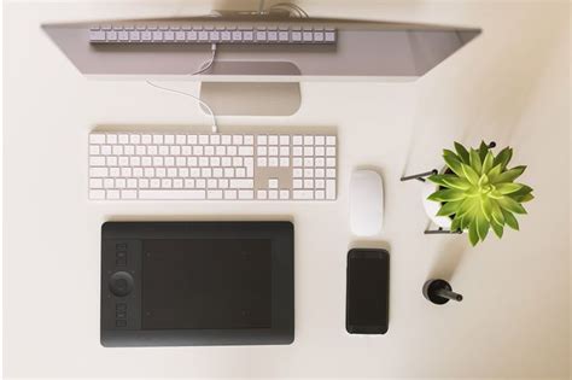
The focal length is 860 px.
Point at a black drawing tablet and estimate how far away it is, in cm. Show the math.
Position in the image: (196, 282)
Endpoints: (101, 285), (292, 282)
Span in pixels = √((292 - 101)² + (285 - 282)²) = 191 px
Real span ≈ 31.3 cm
Distance from the camera = focal length × real span / span in pixels = 860 × 31.3 / 191 = 140.9 cm
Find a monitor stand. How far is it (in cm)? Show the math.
Position in the image: (252, 91)
Endpoints: (200, 89), (299, 89)
Span in pixels = 299 - 200 = 99 px
Real span ≈ 16.3 cm
Distance from the camera = focal length × real span / span in pixels = 860 × 16.3 / 99 = 141.6 cm
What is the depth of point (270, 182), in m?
1.41
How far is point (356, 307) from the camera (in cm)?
141.6
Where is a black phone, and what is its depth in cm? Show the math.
Position in the image: (367, 291)
Endpoints: (366, 333), (369, 249)
Span in pixels = √((369 - 366)² + (333 - 249)²) = 84 px
Real span ≈ 14.0 cm
Distance from the camera = focal length × real span / span in pixels = 860 × 14.0 / 84 = 143.3 cm
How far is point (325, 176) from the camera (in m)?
1.41
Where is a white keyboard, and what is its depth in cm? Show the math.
Position in the image: (211, 165)
Endpoints: (91, 165), (334, 168)
Span in pixels = √((334 - 91)² + (168 - 165)²) = 243 px
Real span ≈ 39.9 cm
Distance from the camera = focal length × real span / span in pixels = 860 × 39.9 / 243 = 141.2 cm
